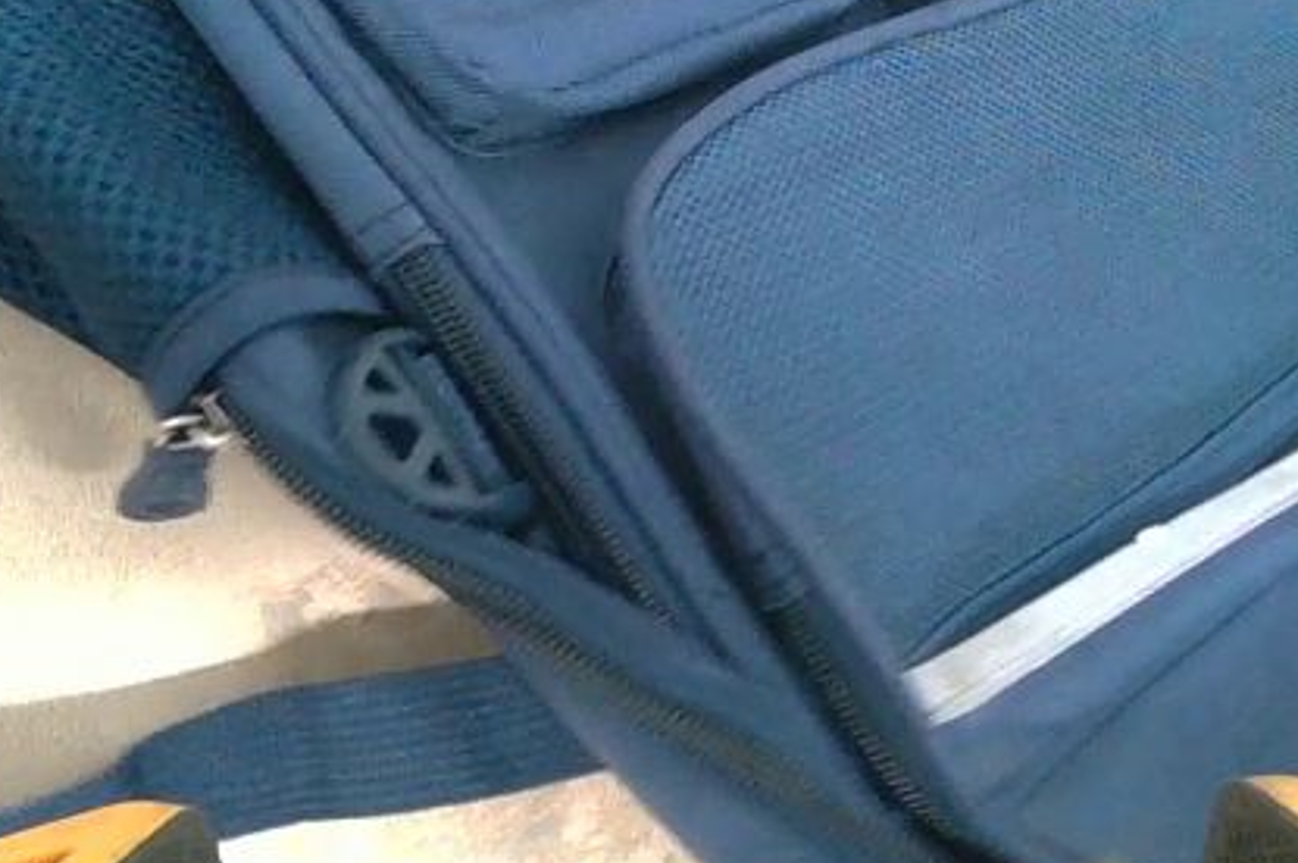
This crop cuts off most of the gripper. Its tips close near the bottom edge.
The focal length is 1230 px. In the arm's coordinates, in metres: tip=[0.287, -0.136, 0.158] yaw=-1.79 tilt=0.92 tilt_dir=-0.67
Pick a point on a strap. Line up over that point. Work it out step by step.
Strap: at (298, 751)
Going straight down, the gripper lands at: (304, 847)
Offset right in the picture ≈ -0.005 m
Offset up in the picture ≈ 0.016 m
Picture right, in the arm's axes = (cos(yaw), sin(yaw)) = (cos(-1.79), sin(-1.79)) = (-0.217, -0.976)
Picture up, in the arm's axes = (-sin(yaw), cos(yaw)) = (0.976, -0.217)
Move = offset right × picture right + offset up × picture up = -0.005 × (-0.217, -0.976) + 0.016 × (0.976, -0.217) = (0.017, 0.001) m
Target = tip + move = (0.287, -0.136) + (0.017, 0.001) = (0.304, -0.135) m
Length of the move = √(0.017² + 0.001²) = 0.017 m
Lined up before the move (within 0.02 m)? 0.017 < 0.02, so yes
